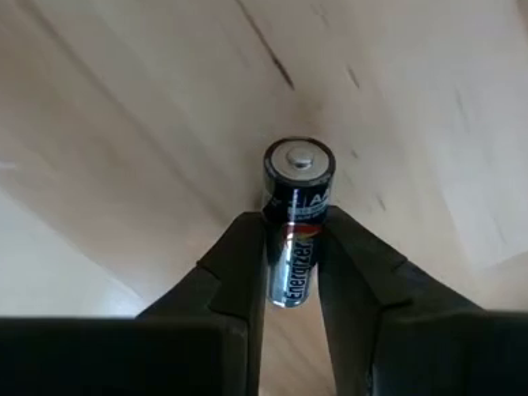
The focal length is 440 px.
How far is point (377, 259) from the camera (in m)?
0.076
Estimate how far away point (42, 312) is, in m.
0.124
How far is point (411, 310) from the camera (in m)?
0.060
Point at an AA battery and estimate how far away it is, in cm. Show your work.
Location: (294, 218)
Endpoints: (267, 222), (323, 222)
Size in the image = 323 - 267 = 56 px
True size ≈ 1.2 cm
Distance = focal length × true size / size in the image = 440 × 1.2 / 56 = 9.4 cm
